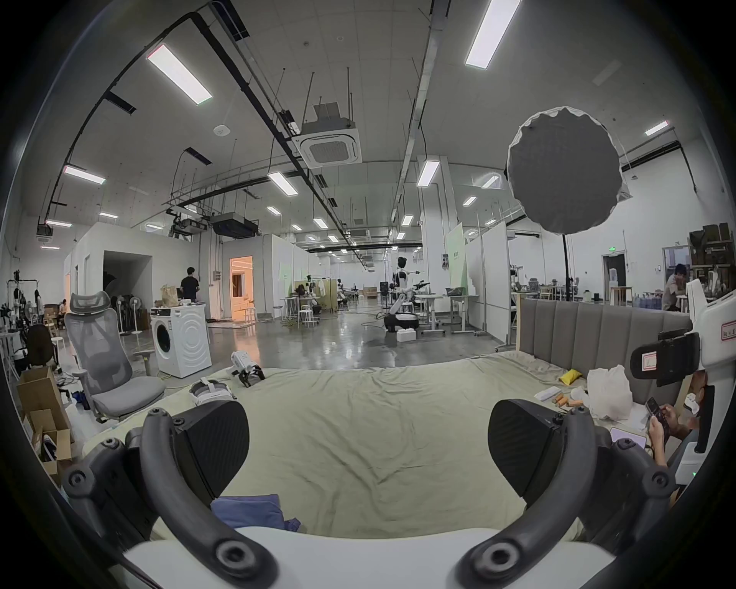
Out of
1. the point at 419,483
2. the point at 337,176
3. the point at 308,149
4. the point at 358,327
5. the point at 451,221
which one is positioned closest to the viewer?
the point at 419,483

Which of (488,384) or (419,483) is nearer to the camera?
(419,483)

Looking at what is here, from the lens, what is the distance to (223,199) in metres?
6.019

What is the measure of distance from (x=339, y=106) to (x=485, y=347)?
5846mm

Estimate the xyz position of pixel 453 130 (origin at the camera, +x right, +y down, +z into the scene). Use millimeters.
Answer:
(2286, -4456, 4479)

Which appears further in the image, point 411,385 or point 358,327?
point 358,327

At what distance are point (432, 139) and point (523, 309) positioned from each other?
606.6 centimetres

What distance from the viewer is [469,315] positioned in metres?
4.344

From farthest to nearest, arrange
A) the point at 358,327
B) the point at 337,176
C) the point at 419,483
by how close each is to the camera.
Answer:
the point at 337,176 → the point at 358,327 → the point at 419,483

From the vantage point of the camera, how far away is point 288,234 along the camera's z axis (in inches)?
306.88

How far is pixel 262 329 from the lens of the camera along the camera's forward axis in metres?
5.314

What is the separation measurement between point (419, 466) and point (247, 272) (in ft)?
26.305

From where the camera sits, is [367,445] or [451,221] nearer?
[367,445]

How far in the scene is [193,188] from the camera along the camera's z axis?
5.569 metres

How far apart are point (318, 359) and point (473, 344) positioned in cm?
233.5

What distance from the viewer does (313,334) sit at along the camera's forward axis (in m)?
4.632

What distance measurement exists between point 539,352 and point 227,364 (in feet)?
11.147

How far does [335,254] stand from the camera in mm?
7834

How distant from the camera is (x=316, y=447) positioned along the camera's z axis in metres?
0.545

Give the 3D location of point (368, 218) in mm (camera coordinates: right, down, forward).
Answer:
(12, -3006, 8189)

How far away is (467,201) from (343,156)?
5913 mm

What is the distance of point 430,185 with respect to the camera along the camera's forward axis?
617.9 cm

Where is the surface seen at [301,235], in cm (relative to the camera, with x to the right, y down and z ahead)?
(-256.4, -229.7, 790.4)
